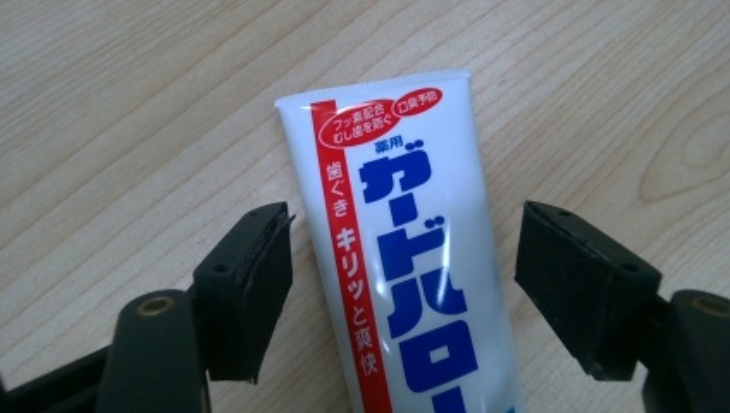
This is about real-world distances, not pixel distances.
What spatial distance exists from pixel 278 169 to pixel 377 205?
0.131 ft

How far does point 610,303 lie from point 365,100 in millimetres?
79

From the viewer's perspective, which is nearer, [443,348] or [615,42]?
[443,348]

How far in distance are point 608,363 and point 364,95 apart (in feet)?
0.292

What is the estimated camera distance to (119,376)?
1.98 inches

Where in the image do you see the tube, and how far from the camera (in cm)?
(405, 214), 9.9 cm

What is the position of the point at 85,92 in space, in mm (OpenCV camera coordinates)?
(-93, -38, 123)

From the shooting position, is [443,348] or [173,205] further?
[173,205]

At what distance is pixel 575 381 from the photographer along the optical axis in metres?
0.115

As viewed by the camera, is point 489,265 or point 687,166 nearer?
point 489,265

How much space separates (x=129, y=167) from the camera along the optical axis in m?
0.121

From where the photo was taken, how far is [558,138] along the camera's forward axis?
0.404 ft

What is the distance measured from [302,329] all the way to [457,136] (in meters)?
0.075

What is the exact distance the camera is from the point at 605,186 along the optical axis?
122 mm

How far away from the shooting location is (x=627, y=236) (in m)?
0.120

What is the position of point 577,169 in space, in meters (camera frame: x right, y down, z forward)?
(0.070, -0.012, 0.122)

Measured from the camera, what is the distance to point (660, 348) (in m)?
0.063

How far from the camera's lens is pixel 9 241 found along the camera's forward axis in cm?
11.9
